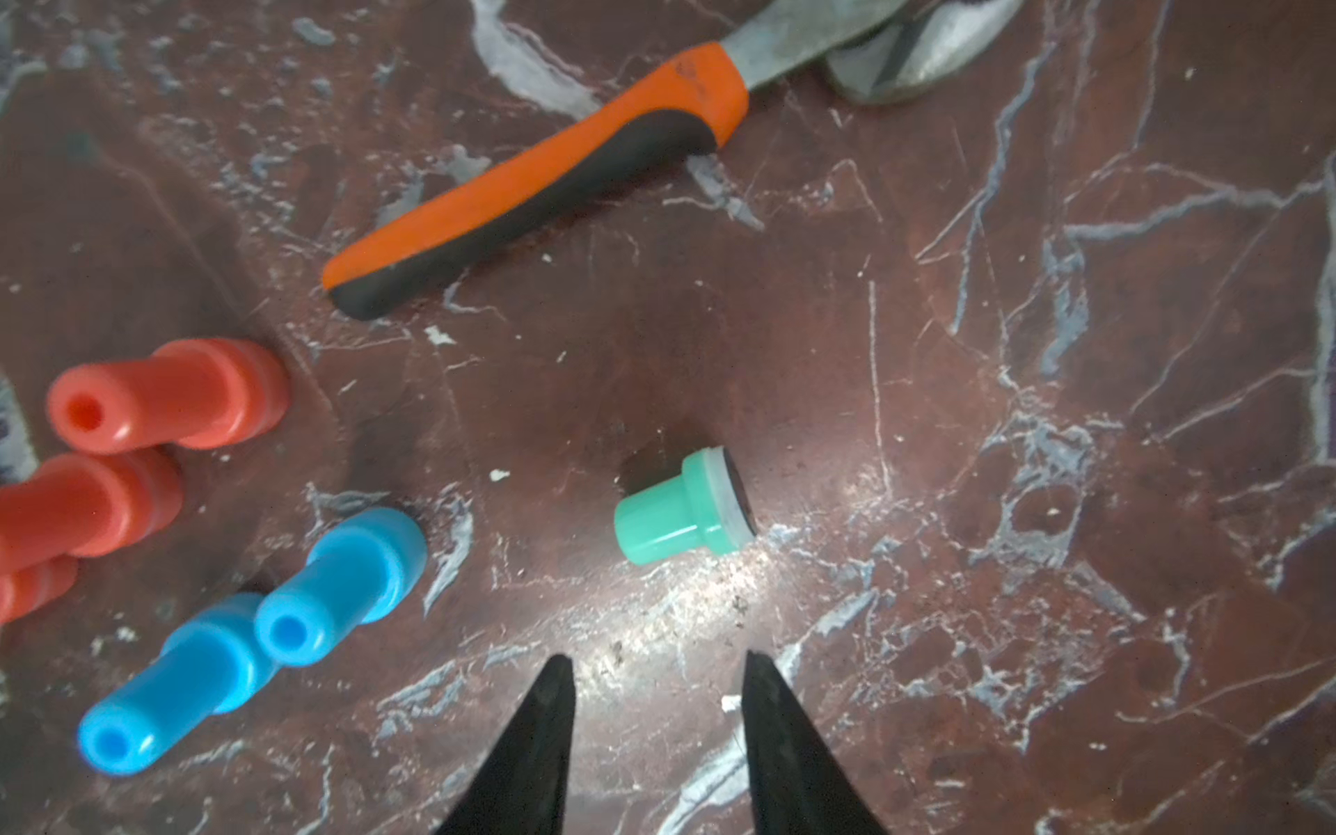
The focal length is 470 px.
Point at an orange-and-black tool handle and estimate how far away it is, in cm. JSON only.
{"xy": [675, 117], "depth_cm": 10.8}
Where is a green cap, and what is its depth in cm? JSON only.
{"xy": [684, 514], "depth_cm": 12.0}
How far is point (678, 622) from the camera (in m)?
0.15
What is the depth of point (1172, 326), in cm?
13.7
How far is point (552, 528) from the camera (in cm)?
14.1
